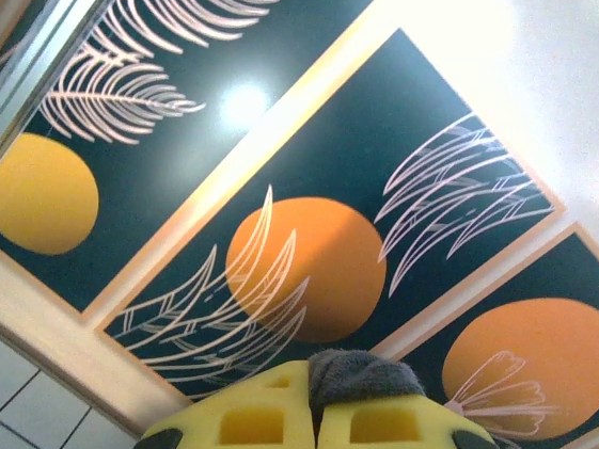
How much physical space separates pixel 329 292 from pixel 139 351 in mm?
320

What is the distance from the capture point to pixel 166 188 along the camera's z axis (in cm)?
57.5

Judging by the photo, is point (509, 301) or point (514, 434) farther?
point (514, 434)

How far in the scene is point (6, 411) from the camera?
589mm

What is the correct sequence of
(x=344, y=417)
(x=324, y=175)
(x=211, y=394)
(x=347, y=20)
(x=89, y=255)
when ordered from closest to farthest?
(x=344, y=417), (x=347, y=20), (x=324, y=175), (x=89, y=255), (x=211, y=394)

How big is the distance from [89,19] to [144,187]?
0.209m

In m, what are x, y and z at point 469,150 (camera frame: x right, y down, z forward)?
(0.213, -0.092, 0.526)

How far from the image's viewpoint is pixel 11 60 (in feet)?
1.619

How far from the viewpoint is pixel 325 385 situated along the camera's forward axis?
78 mm

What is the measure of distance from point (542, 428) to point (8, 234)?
87.5 cm

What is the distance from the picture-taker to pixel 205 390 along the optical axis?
684 millimetres

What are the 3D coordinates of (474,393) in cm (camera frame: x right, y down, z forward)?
(27.3, 26.3, 64.8)

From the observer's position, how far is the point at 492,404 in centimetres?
65.2

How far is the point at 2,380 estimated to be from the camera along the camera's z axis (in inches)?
24.09

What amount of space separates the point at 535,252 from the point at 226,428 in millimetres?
593

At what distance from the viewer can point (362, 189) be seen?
0.554 meters

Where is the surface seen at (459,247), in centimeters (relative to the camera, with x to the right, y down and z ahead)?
(21.8, 3.2, 57.1)

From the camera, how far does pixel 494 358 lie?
24.59 inches

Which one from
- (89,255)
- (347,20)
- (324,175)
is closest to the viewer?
(347,20)

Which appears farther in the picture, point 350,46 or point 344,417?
point 350,46

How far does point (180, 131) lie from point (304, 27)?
0.201m

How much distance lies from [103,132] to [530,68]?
536 mm

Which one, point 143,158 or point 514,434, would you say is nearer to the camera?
point 143,158
